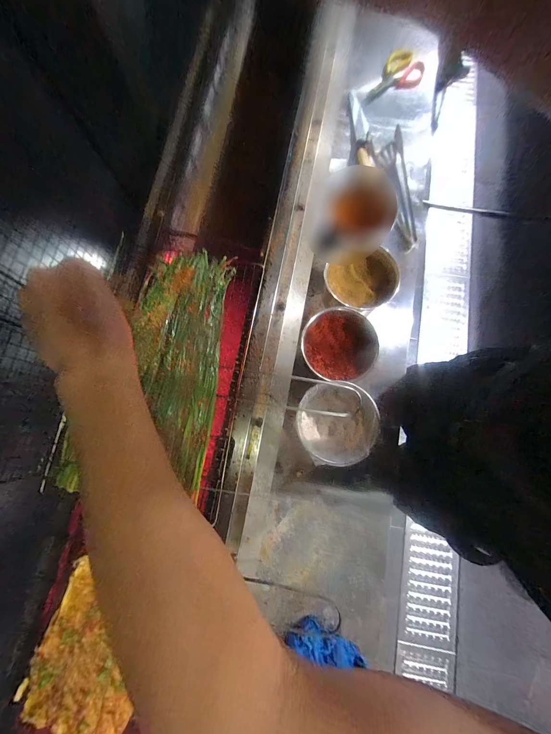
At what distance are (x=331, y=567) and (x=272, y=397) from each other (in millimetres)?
399

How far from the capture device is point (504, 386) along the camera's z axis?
1.769ft

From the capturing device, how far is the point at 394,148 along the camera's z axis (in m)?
0.764

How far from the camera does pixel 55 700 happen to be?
32.3 cm

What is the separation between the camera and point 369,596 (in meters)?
0.564

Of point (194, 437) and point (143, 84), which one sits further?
point (143, 84)

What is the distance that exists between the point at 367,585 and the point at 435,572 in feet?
0.465

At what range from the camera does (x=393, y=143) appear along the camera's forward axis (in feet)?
2.473

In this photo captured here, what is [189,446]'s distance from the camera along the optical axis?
1.266 ft

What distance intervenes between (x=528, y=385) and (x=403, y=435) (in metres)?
0.246

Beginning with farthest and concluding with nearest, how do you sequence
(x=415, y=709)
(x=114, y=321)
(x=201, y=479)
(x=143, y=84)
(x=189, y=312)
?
(x=143, y=84)
(x=189, y=312)
(x=201, y=479)
(x=114, y=321)
(x=415, y=709)

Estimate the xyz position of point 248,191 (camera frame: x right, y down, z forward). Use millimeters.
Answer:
(-69, -451, 719)

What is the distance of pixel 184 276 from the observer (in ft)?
1.437

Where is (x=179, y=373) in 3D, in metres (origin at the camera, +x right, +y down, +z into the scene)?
(-0.139, 0.009, 0.405)

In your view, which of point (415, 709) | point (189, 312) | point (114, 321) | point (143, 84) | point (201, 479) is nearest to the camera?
point (415, 709)

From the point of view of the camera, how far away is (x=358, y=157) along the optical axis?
2.486 ft

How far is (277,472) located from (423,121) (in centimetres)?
112.9

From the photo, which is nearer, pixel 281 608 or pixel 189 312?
pixel 189 312

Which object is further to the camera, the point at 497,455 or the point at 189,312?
the point at 497,455

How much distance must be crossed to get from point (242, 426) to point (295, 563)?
362mm

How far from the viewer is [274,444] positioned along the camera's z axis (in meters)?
0.461

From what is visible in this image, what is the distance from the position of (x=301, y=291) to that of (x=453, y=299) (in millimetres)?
551

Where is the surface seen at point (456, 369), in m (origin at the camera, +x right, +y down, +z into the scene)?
(0.377, 0.005, 0.584)
